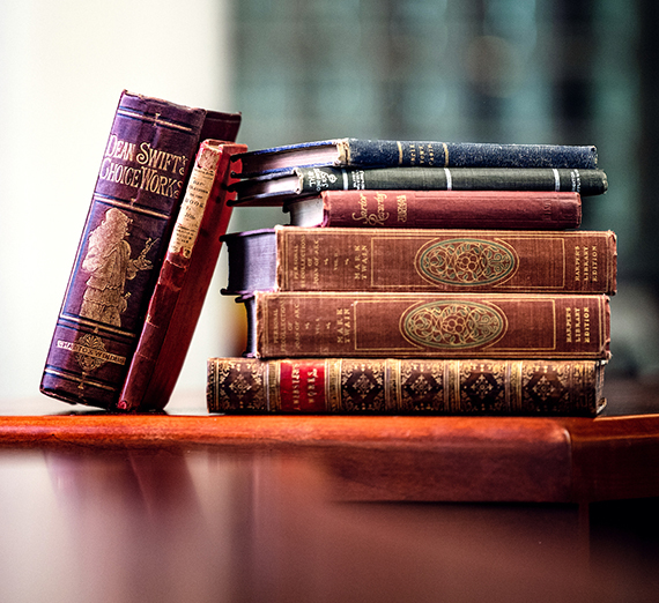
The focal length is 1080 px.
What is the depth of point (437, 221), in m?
0.600
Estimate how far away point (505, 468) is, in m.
0.544
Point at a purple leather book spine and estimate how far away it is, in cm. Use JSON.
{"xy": [121, 248], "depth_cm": 61.7}
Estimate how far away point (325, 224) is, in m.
0.598
